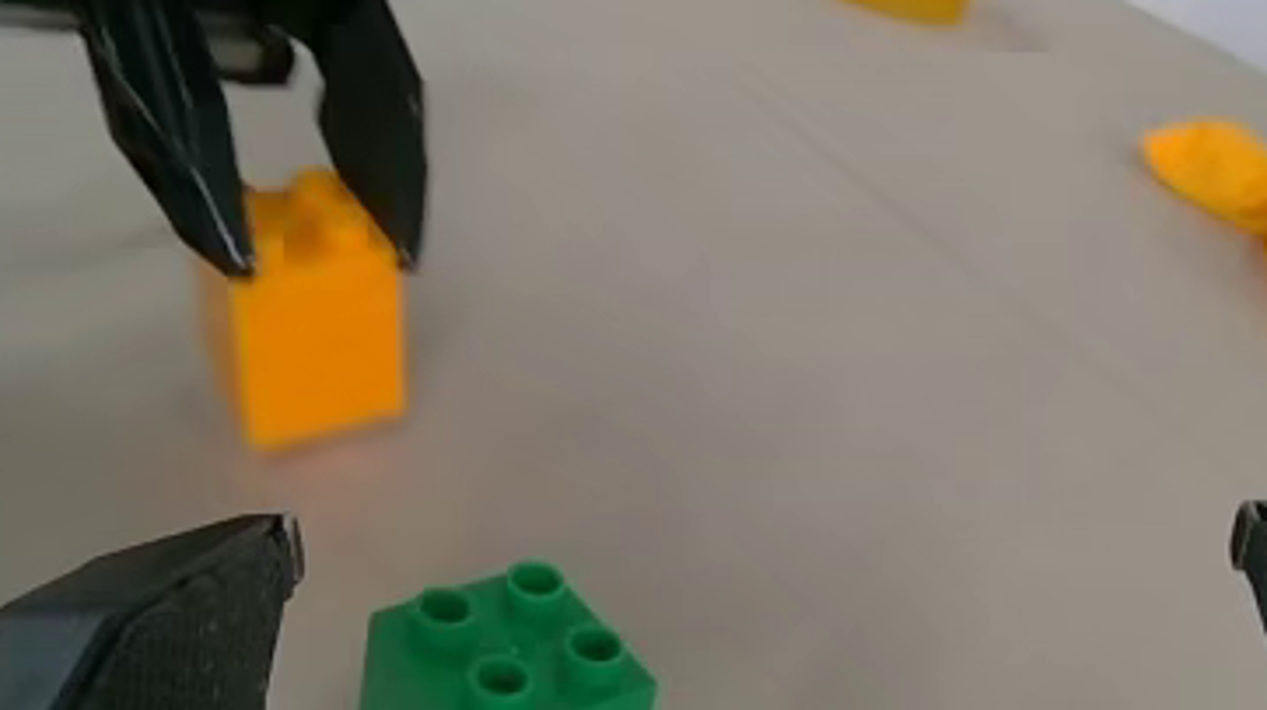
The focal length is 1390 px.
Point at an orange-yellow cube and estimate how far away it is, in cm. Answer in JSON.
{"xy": [306, 337], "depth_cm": 27.5}
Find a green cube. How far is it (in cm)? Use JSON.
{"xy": [502, 704], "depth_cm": 19.2}
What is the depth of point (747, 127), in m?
0.521
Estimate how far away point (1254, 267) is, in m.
0.517
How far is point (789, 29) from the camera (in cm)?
65.0
